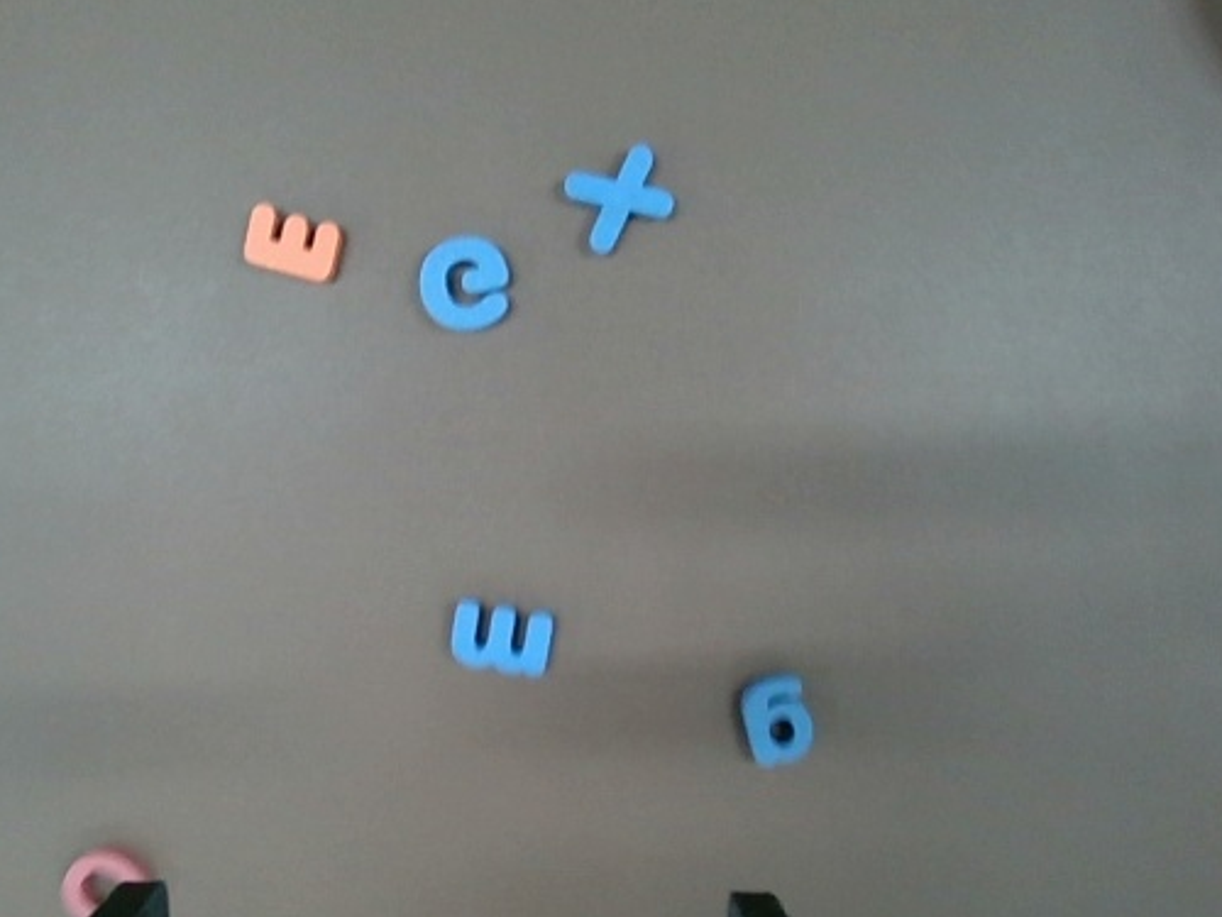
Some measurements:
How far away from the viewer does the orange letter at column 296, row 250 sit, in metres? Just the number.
0.332
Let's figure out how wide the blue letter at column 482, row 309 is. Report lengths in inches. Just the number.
1.2
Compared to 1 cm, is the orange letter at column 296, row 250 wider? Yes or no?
yes
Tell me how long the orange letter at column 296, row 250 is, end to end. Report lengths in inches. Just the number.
1.3
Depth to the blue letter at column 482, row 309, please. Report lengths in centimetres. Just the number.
33.6
